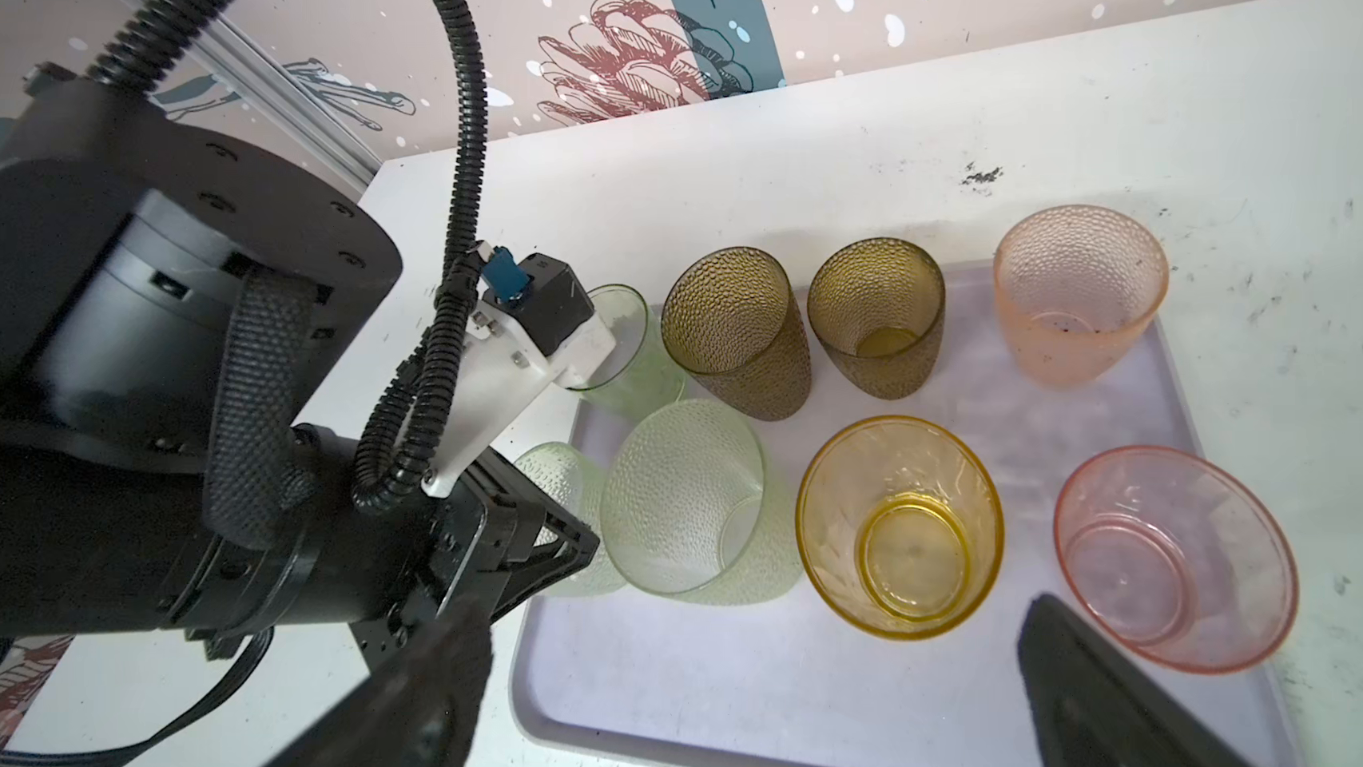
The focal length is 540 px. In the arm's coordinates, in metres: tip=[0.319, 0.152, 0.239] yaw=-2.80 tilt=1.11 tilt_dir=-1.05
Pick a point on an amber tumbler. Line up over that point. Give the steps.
Amber tumbler: pixel (735, 339)
Where the gripper would land: (906, 683)
Offset right in the picture ~ -0.079 m
Offset up in the picture ~ 0.183 m
Picture right, in the arm's axes = (cos(yaw), sin(yaw)) = (cos(-2.80), sin(-2.80)) = (-0.942, -0.335)
Picture up, in the arm's axes = (-sin(yaw), cos(yaw)) = (0.335, -0.942)
Move = offset right * picture right + offset up * picture up = -0.079 * (-0.942, -0.335) + 0.183 * (0.335, -0.942) = (0.136, -0.146) m
New position = tip + move = (0.319, 0.152) + (0.136, -0.146) = (0.455, 0.006) m
Length of the move = sqrt(0.136**2 + (-0.146)**2) = 0.200 m
Lined up before moving (within 0.02 m)? 0.200 >= 0.02, so no
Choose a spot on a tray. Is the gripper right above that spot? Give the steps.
Tray: pixel (761, 693)
Where the gripper would land: (906, 683)
Offset right in the picture ~ -0.075 m
Offset up in the picture ~ -0.003 m
Picture right, in the arm's axes = (cos(yaw), sin(yaw)) = (cos(-2.80), sin(-2.80)) = (-0.942, -0.335)
Picture up, in the arm's axes = (-sin(yaw), cos(yaw)) = (0.335, -0.942)
Move = offset right * picture right + offset up * picture up = -0.075 * (-0.942, -0.335) + (-0.003) * (0.335, -0.942) = (0.070, 0.028) m
New position = tip + move = (0.319, 0.152) + (0.070, 0.028) = (0.389, 0.180) m
Length of the move = sqrt(0.070**2 + 0.028**2) = 0.075 m
Lined up (within 0.02 m)? 0.075 >= 0.02, so no
